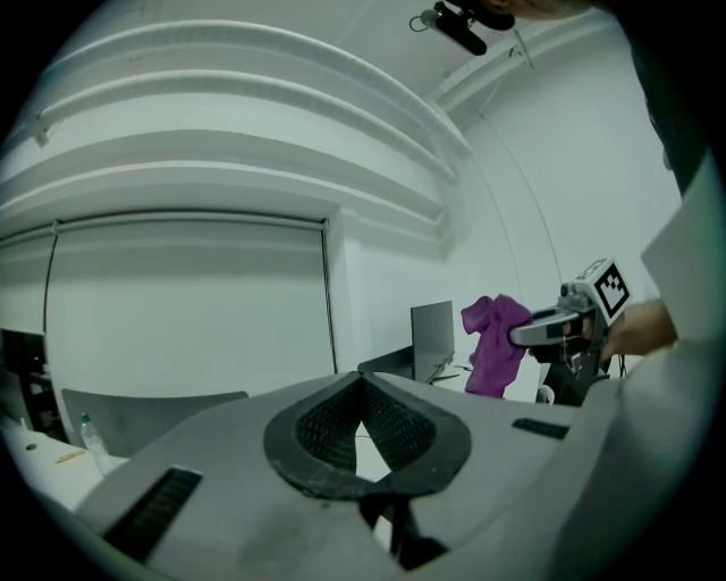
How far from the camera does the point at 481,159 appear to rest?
1.122 meters

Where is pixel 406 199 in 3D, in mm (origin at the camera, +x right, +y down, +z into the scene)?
(345, -680, 1190)

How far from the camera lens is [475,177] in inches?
46.78

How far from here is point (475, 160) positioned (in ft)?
3.819

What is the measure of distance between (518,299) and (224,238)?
1.875 meters

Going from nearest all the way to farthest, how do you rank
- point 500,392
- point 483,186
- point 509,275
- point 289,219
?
point 500,392
point 289,219
point 509,275
point 483,186

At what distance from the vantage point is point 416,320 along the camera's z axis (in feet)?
2.153

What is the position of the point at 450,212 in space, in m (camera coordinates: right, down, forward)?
(0.816, -0.692, 1.380)

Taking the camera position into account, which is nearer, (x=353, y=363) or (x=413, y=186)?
(x=353, y=363)

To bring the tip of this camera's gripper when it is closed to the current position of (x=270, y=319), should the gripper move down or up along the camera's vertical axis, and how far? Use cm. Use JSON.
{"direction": "down", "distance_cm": 9.7}

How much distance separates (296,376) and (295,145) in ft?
3.711

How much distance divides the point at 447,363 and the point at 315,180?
4.593 feet

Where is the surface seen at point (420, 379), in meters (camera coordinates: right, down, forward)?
(0.246, 0.380, 0.643)

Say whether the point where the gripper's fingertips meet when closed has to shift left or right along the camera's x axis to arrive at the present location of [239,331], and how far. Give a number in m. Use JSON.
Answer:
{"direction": "left", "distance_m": 0.563}

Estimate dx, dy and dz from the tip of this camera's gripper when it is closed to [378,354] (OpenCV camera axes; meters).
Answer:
(0.081, 0.293, 0.748)

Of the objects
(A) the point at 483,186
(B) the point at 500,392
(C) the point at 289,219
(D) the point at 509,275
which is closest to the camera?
(B) the point at 500,392

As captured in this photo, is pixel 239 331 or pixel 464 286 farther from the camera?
pixel 464 286

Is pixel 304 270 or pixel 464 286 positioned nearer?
pixel 304 270

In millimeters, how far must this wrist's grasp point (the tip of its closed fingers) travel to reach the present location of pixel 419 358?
628

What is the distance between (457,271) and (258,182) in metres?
1.504

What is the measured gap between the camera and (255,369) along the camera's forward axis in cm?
68.2

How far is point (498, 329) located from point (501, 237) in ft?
4.358

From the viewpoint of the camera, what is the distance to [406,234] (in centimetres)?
116.4

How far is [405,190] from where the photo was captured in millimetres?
1085

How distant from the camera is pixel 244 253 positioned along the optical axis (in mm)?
740

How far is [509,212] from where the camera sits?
39.87 inches

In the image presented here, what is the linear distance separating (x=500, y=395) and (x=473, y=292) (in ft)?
4.192
